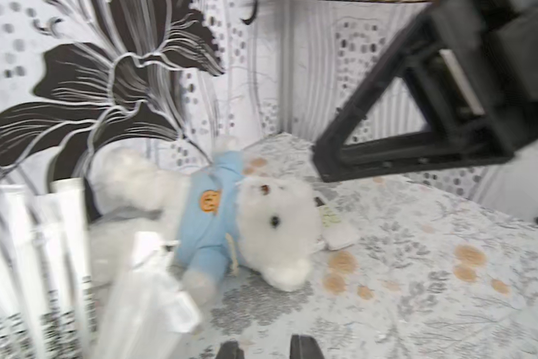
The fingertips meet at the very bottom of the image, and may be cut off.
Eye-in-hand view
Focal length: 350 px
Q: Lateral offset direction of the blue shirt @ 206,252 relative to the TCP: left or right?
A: left
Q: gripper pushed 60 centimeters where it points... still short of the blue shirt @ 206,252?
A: No.
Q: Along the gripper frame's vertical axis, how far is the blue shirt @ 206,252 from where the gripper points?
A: 20.5 centimeters down.
